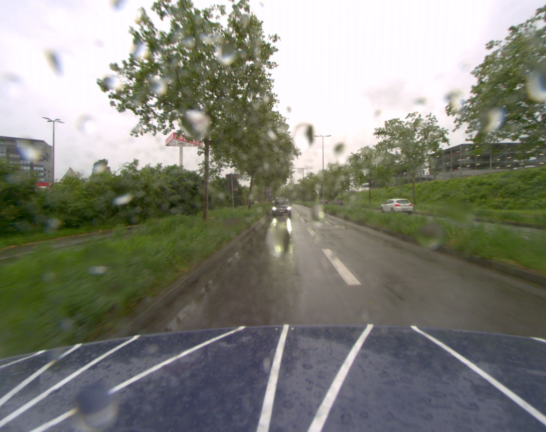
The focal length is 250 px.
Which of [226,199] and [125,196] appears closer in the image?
[125,196]

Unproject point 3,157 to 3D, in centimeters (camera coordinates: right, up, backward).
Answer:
(-1736, 385, -1694)

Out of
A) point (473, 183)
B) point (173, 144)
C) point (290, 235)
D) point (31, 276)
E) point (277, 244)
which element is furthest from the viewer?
point (173, 144)

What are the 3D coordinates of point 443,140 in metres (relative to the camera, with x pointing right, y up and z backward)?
(18.14, 8.01, -24.89)

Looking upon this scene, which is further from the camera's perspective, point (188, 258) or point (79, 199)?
point (79, 199)

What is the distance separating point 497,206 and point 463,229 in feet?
97.9

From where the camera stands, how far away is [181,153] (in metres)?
72.9

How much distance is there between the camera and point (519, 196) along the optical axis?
27844 mm

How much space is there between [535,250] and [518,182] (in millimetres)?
36595

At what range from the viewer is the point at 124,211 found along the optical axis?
15.5 meters

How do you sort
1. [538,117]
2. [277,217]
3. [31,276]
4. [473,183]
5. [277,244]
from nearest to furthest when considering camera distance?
[31,276] < [277,244] < [538,117] < [277,217] < [473,183]

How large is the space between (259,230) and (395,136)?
871 inches

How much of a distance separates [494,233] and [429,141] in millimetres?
23026

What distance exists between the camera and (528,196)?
87.1 feet

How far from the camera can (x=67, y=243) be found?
35.2 feet

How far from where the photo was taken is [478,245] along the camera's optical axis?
5.73m

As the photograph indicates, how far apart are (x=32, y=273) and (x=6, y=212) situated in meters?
8.66

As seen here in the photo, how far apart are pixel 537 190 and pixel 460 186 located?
46.1 ft

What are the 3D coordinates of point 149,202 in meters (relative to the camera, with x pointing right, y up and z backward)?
(-7.82, 0.87, -16.38)

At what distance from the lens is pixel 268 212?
86.7ft

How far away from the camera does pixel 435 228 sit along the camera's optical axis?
284 inches

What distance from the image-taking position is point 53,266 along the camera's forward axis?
5.26 meters

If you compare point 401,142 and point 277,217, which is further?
point 401,142
